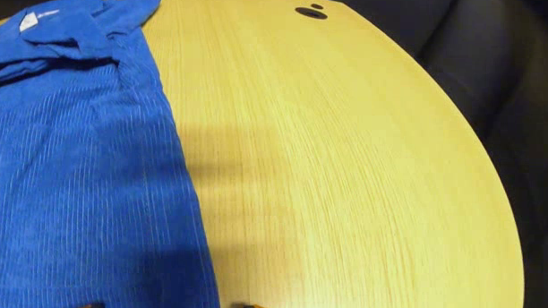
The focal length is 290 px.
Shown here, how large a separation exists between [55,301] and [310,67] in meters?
0.324

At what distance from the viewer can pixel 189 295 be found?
123 millimetres

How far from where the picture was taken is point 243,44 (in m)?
0.316

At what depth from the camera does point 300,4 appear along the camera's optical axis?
0.491m

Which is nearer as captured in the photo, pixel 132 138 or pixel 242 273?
pixel 242 273

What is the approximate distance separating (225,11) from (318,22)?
14.7 cm

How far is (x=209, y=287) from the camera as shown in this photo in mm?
130

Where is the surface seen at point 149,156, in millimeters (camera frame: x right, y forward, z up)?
(-81, 175, 0)

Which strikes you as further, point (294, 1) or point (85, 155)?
point (294, 1)

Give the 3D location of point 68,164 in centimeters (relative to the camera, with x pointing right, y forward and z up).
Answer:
(-13.5, 15.6, -0.4)

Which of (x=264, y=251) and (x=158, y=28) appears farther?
(x=158, y=28)

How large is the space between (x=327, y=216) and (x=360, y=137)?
95mm

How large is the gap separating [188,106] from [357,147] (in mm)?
143

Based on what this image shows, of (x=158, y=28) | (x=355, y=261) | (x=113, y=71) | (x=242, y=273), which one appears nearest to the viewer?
(x=242, y=273)

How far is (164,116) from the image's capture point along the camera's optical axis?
0.654 ft

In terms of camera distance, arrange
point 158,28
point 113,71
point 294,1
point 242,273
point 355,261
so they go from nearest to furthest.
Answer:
point 242,273
point 355,261
point 113,71
point 158,28
point 294,1

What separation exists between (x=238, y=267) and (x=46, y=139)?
0.173m

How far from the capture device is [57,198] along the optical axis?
0.449 ft

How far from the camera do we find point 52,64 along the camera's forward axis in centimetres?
22.7

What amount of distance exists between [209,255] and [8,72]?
0.959 ft

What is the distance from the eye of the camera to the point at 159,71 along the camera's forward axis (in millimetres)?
253

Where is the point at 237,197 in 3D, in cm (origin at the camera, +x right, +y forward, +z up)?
(-2.2, 17.7, -3.1)

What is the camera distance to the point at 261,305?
0.136 meters
